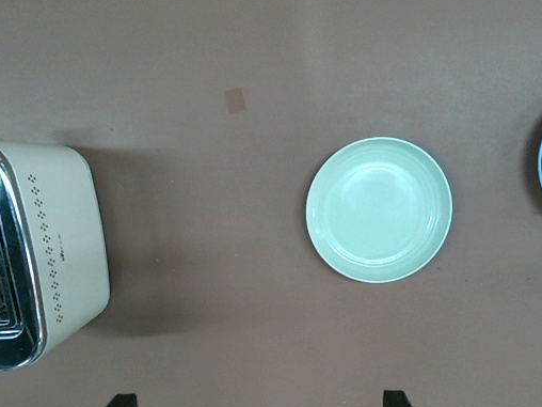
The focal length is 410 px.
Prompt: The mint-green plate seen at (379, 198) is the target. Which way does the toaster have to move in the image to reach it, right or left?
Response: right

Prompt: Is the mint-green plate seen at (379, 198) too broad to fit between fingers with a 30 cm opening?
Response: No

